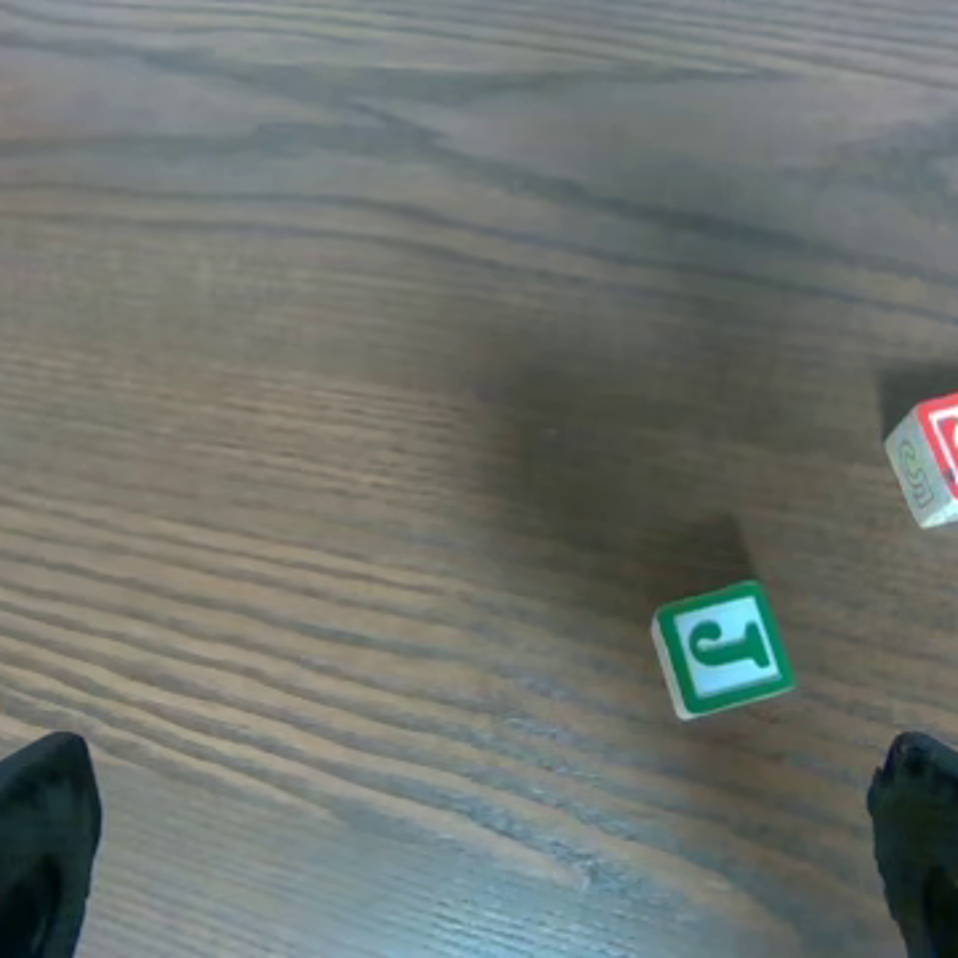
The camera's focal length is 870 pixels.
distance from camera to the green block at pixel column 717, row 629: 9.2 inches
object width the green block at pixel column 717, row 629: 1.3 inches
